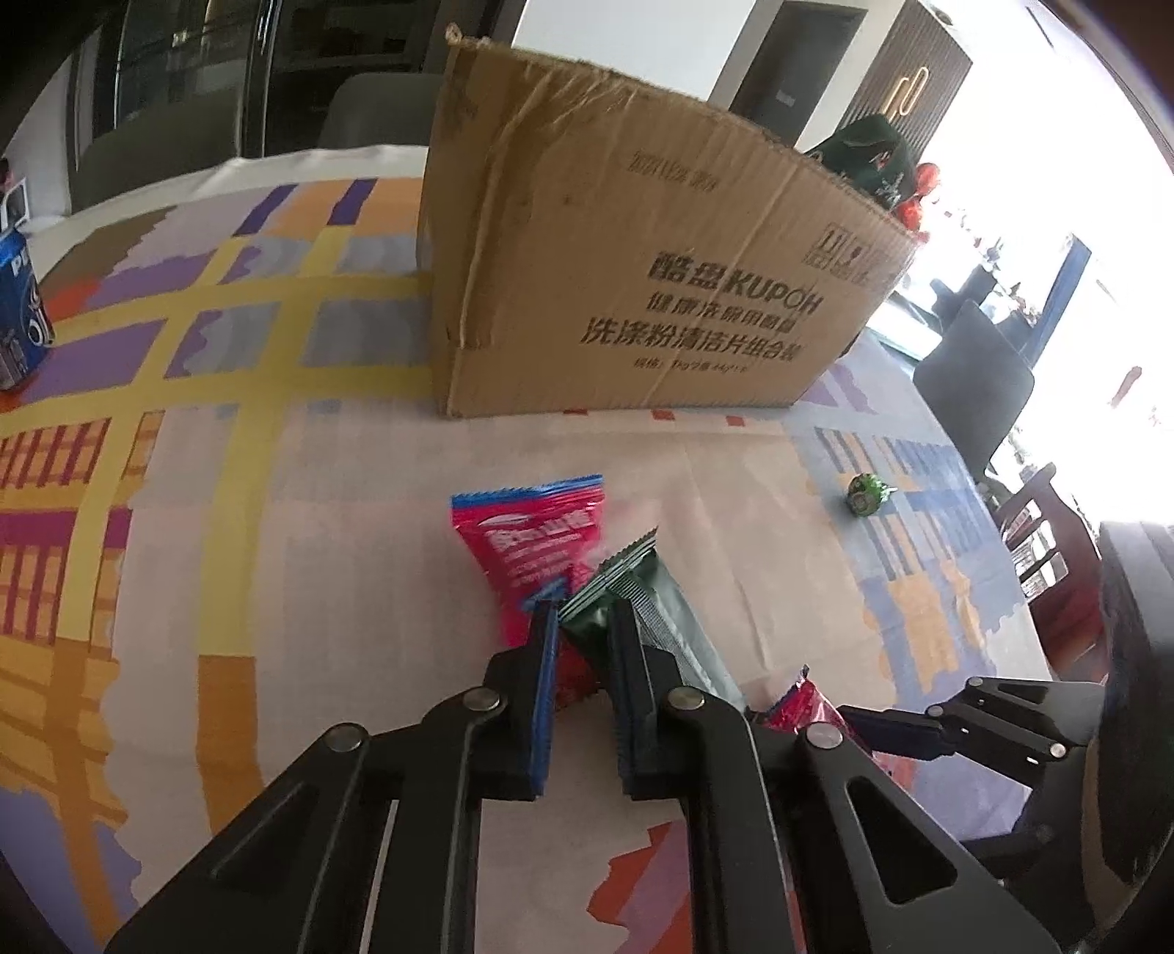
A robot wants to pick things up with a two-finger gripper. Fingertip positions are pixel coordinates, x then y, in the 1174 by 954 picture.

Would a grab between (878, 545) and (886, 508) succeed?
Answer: No

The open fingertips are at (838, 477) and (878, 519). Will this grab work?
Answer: Yes

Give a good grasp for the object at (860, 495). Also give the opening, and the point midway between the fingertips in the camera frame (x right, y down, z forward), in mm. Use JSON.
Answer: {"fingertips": [[828, 478], [887, 522]], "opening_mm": 54, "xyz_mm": [172, 1, 241]}

